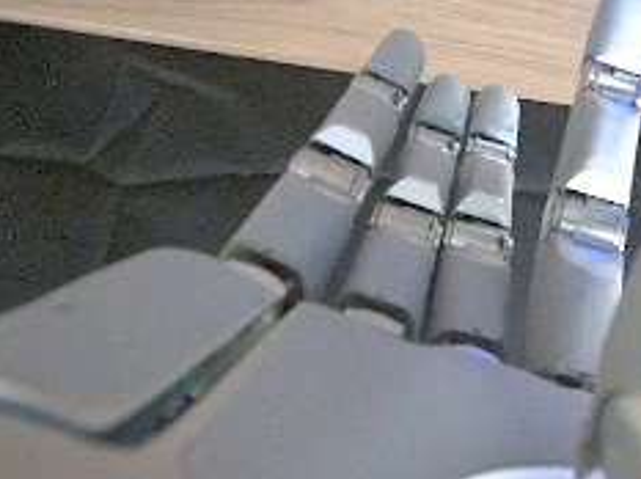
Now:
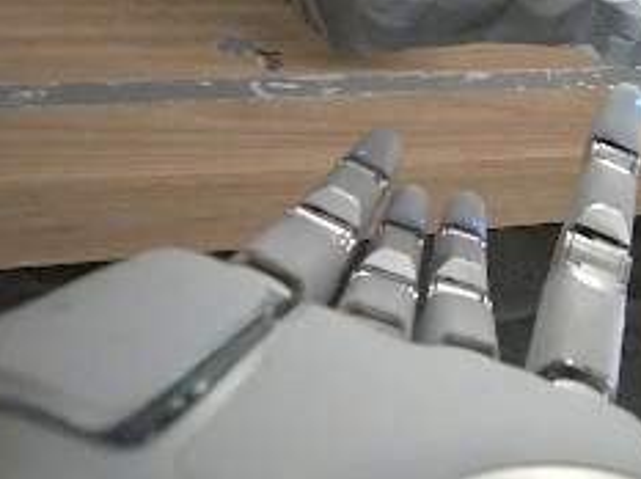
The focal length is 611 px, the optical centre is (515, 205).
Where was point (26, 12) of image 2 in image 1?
out of view
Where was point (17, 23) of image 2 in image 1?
out of view
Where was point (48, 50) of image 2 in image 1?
out of view
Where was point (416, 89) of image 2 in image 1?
out of view
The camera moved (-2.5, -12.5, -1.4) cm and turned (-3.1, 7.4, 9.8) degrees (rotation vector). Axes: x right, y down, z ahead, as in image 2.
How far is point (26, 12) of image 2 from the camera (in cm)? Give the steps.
In image 1: out of view, so can't triangulate
Depth ≈ 18.1 cm
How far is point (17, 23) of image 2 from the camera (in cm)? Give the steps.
In image 1: out of view, so can't triangulate
Depth ≈ 18.5 cm
